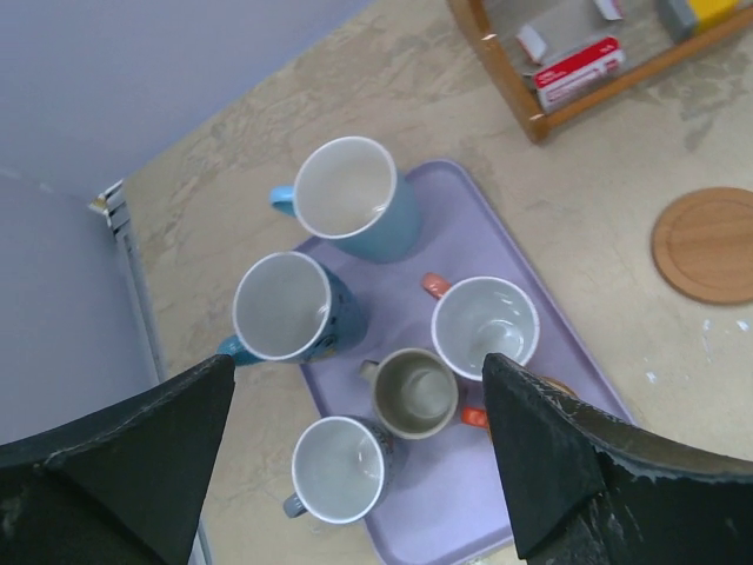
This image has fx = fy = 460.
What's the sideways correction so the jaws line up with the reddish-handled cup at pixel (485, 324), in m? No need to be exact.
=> right: 0.09
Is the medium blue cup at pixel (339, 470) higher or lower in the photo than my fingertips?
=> lower
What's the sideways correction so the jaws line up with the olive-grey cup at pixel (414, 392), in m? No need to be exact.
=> right: 0.04
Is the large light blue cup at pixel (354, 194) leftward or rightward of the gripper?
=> left
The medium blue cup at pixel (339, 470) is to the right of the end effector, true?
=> no
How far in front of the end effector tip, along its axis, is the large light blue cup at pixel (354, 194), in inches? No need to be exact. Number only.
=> 10
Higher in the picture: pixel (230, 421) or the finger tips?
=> the finger tips
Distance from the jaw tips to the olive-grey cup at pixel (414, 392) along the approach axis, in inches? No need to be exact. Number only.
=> 4
